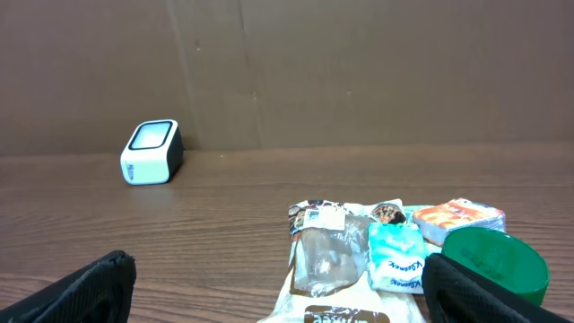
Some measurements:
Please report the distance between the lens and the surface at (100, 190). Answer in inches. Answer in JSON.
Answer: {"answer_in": 21.6}
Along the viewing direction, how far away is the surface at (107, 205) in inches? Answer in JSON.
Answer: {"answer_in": 19.6}
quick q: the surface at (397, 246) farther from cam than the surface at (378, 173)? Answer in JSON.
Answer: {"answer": false}
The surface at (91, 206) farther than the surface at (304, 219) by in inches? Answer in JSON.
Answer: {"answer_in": 5.7}
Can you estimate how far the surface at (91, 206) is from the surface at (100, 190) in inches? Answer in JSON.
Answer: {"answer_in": 2.2}
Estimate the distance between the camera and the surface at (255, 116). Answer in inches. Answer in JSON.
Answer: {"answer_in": 24.8}
